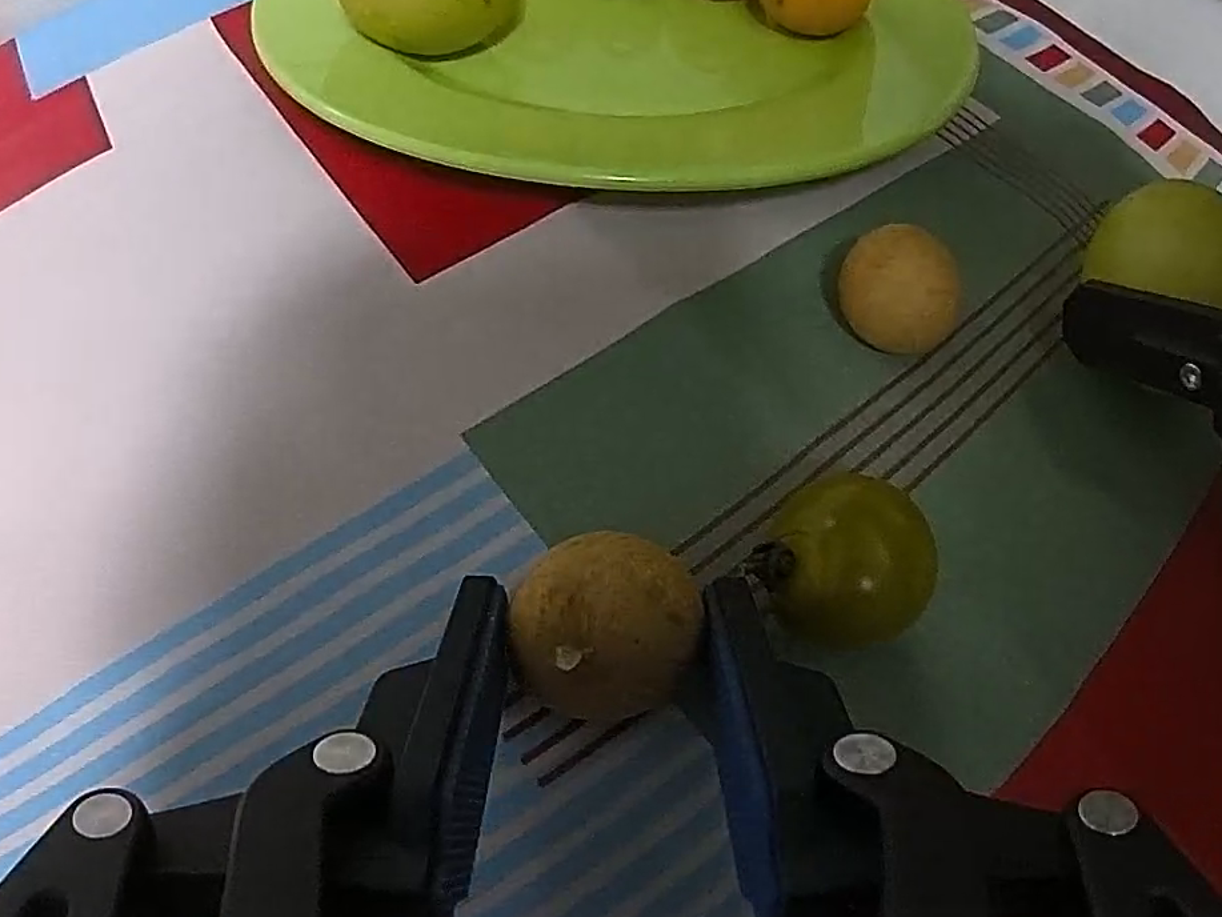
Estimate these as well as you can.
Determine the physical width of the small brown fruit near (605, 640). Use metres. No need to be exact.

That'd be about 0.03 metres.

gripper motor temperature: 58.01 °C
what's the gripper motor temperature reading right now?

58.01 °C

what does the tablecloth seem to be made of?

it looks like it's made of fabric.

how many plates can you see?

there is one plate.

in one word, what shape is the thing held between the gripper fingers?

round

